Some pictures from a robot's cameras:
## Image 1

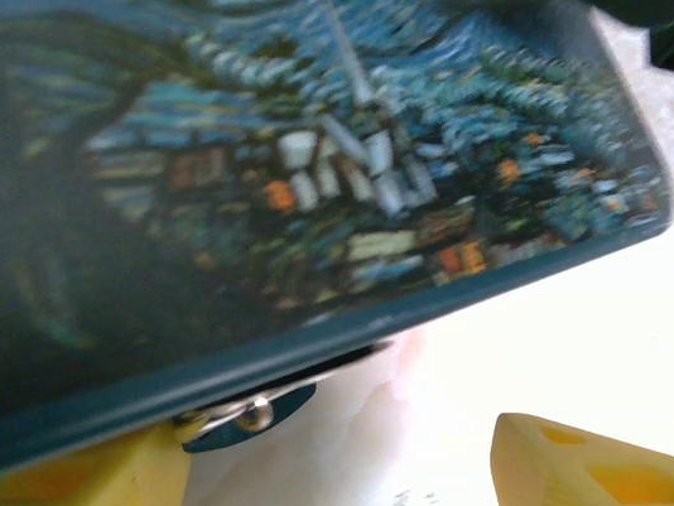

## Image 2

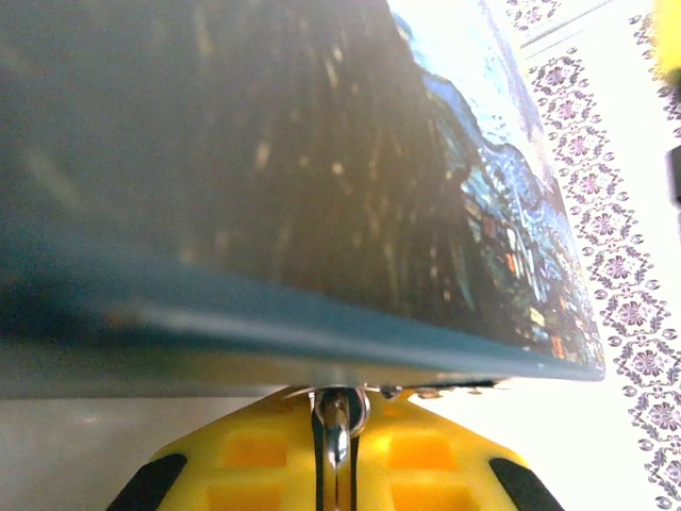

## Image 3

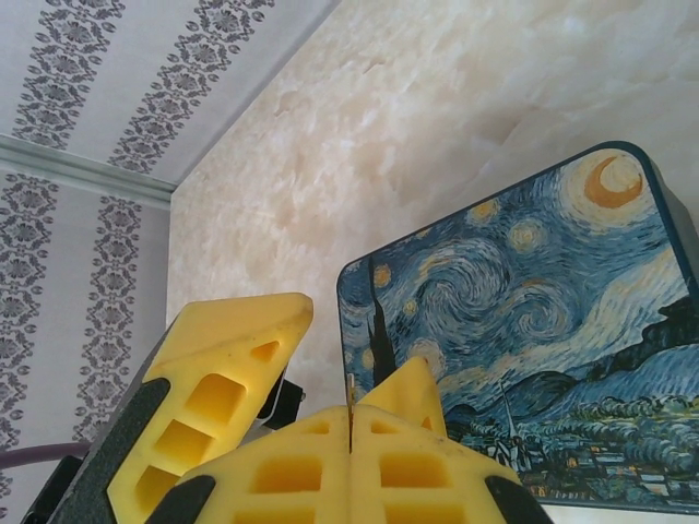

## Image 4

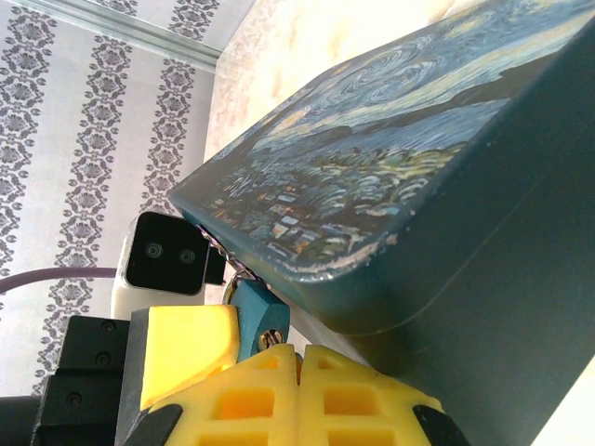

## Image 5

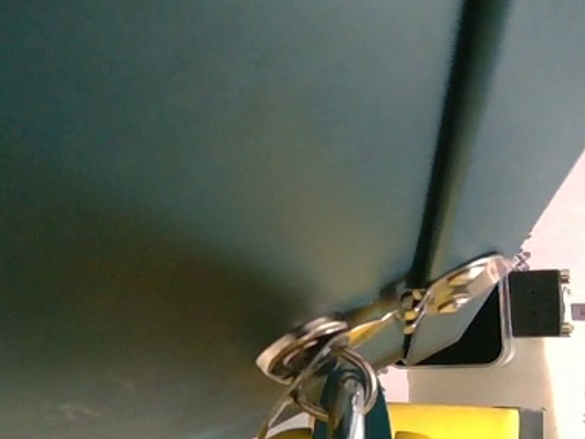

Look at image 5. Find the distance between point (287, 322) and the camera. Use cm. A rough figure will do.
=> It's 8 centimeters away.
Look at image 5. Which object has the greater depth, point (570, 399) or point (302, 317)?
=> Point (570, 399) is the more distant one.
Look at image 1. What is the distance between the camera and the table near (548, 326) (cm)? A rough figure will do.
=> Around 18 centimeters.
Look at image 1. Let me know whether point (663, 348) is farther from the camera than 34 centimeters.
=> no
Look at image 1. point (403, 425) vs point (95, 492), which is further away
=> Point (403, 425) is further away.
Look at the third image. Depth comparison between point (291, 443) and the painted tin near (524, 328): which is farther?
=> The painted tin near (524, 328) is more distant.
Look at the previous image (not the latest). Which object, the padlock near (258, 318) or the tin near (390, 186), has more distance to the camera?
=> The more distant is the padlock.
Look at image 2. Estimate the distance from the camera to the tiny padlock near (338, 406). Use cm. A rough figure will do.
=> That's 6 centimeters.
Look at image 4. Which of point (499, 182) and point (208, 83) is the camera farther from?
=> Point (208, 83) is deeper.
